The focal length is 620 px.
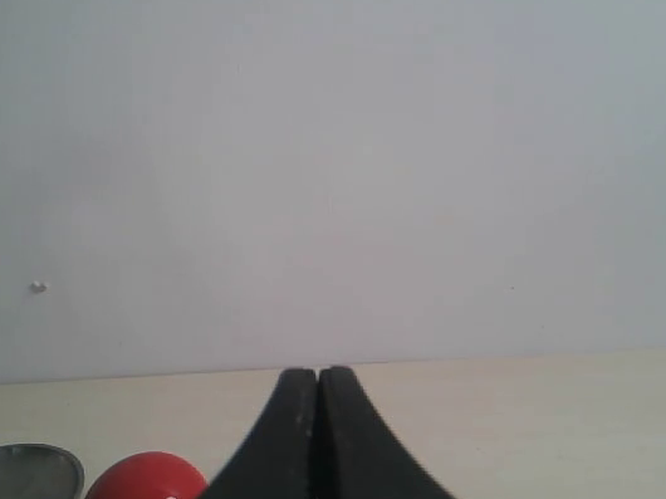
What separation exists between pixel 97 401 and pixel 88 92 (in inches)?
13.22

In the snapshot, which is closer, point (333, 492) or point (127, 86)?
point (333, 492)

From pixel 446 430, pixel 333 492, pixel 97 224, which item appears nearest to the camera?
pixel 333 492

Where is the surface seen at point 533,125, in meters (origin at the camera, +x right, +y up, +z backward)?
(0.203, 0.126, -0.639)

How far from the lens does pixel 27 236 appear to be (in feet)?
2.263

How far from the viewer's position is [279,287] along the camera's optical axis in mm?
703

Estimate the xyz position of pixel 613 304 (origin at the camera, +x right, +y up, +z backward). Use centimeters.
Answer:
(30.8, -6.1, -69.8)

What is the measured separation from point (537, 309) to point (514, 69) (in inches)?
10.31

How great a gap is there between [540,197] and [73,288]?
529mm

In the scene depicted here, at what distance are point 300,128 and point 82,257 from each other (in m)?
0.289

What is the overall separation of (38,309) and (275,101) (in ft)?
1.218

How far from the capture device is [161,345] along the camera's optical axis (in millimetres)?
730

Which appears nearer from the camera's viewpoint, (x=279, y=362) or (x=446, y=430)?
(x=446, y=430)

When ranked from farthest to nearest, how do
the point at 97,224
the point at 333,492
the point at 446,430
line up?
the point at 97,224 → the point at 446,430 → the point at 333,492

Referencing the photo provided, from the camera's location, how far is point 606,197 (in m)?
0.660

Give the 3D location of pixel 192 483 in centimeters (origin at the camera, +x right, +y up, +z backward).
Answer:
(-9.7, -16.2, -43.1)

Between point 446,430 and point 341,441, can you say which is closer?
point 341,441

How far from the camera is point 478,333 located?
71.3cm

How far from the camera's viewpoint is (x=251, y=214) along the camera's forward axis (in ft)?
2.217

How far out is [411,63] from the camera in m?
0.621

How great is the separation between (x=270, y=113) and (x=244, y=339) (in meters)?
0.265

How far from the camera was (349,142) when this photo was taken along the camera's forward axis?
25.50 inches

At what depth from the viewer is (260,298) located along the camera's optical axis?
0.708 metres
